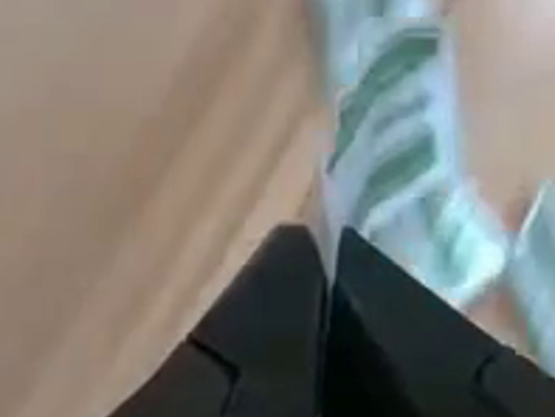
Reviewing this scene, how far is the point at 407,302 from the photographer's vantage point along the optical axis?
0.085 m

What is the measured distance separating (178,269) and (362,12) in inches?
2.65

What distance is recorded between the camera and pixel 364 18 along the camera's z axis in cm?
18.8

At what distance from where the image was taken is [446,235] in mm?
214

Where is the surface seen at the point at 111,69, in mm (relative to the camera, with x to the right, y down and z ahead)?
(-27, -23, 146)

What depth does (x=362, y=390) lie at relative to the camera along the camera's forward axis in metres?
0.080

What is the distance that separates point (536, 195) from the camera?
24.3cm

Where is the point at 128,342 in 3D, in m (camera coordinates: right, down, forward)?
(-0.025, 0.022, 0.155)

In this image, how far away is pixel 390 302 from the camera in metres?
0.085

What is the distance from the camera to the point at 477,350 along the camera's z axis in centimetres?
7.6

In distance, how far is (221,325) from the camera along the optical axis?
0.080 m

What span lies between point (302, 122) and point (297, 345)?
0.345 feet

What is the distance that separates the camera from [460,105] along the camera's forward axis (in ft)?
0.704

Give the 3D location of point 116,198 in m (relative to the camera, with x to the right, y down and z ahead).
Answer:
(-0.027, -0.002, 0.150)
